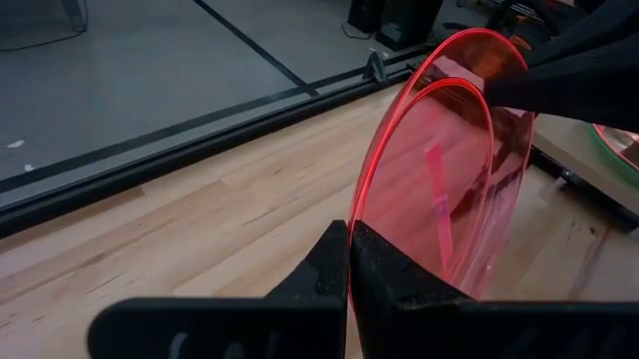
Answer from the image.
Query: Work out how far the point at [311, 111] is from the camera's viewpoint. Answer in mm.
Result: ~492 mm
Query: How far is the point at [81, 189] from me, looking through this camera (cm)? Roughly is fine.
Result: ~33 cm
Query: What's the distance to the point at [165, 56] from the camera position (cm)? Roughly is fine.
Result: ~212 cm
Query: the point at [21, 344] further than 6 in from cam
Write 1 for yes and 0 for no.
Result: 1
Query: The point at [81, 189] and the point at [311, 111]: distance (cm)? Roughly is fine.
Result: ~30 cm
